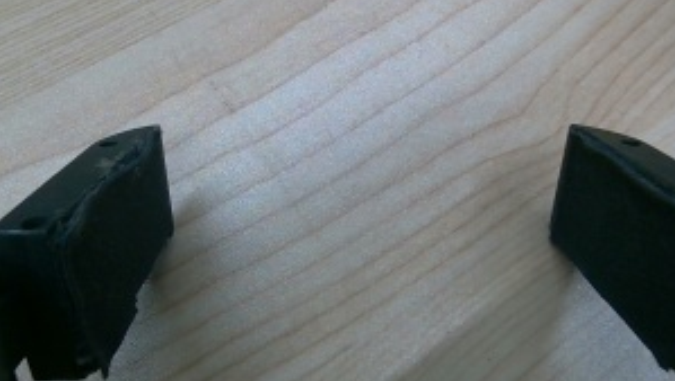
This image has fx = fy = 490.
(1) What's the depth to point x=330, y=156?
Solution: Depth: 107 millimetres.
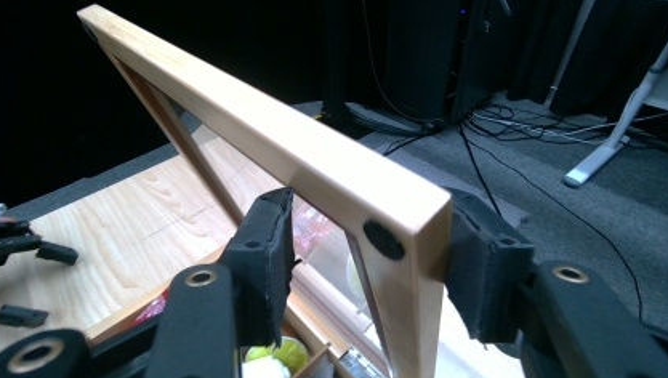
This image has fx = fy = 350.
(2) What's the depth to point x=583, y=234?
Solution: Depth: 1240 millimetres.
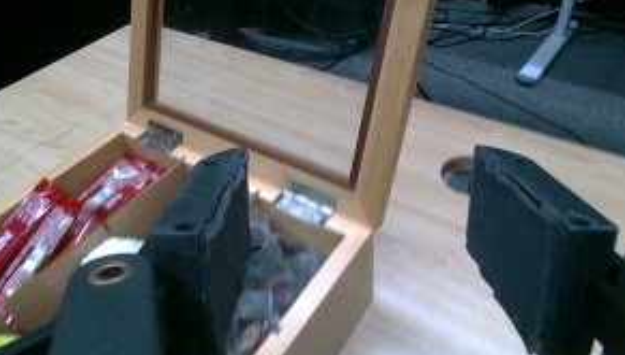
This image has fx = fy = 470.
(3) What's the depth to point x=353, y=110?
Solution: Depth: 276 millimetres.
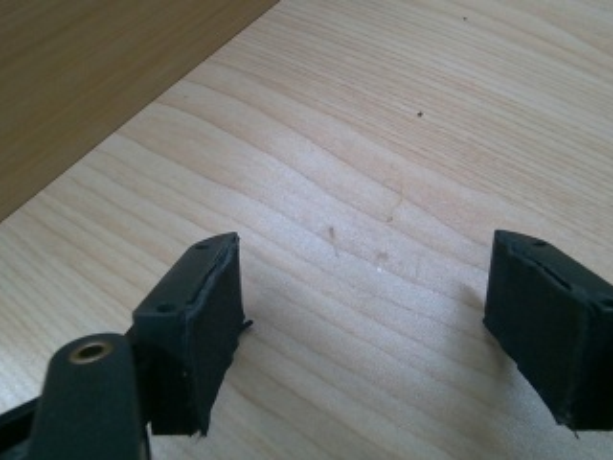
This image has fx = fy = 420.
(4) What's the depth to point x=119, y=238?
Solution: Depth: 120 millimetres.
